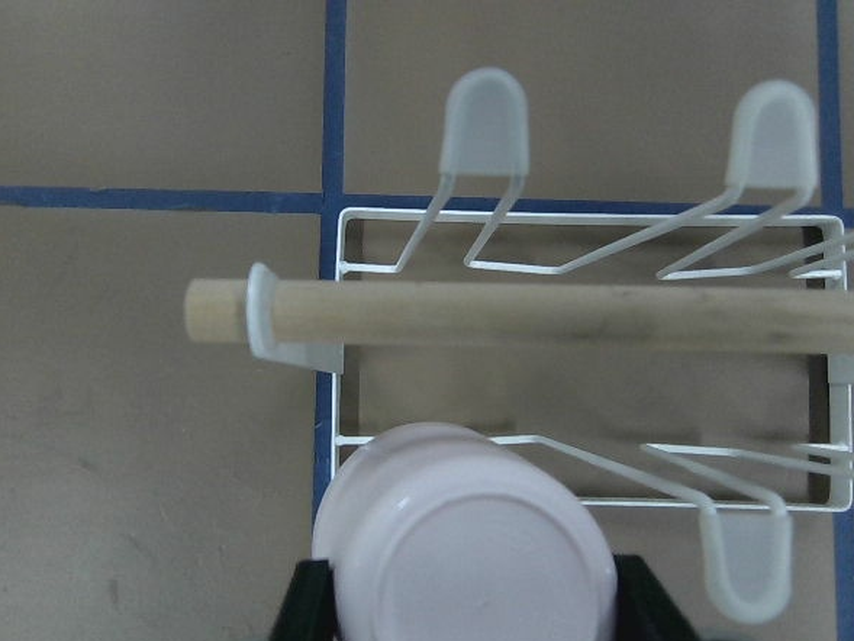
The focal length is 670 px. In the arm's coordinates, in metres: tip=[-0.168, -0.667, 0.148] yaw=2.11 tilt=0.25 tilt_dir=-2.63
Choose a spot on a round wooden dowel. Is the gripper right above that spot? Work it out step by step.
Round wooden dowel: at (532, 312)
Where the gripper would land: (467, 590)
Gap right in the picture ≈ 0.013 m
Gap up in the picture ≈ 0.060 m
Picture right, in the arm's axes = (cos(yaw), sin(yaw)) = (cos(2.11), sin(2.11)) = (-0.513, 0.858)
Picture up, in the arm's axes = (-sin(yaw), cos(yaw)) = (-0.858, -0.513)
Move = gap right × picture right + gap up × picture up = 0.013 × (-0.513, 0.858) + 0.060 × (-0.858, -0.513) = (-0.058, -0.020) m
Target = tip + move = (-0.168, -0.667) + (-0.058, -0.020) = (-0.226, -0.687) m
Distance to move = √((-0.058)² + (-0.020)²) = 0.061 m
Lined up (within 0.02 m)? 0.061 ≥ 0.02, so no
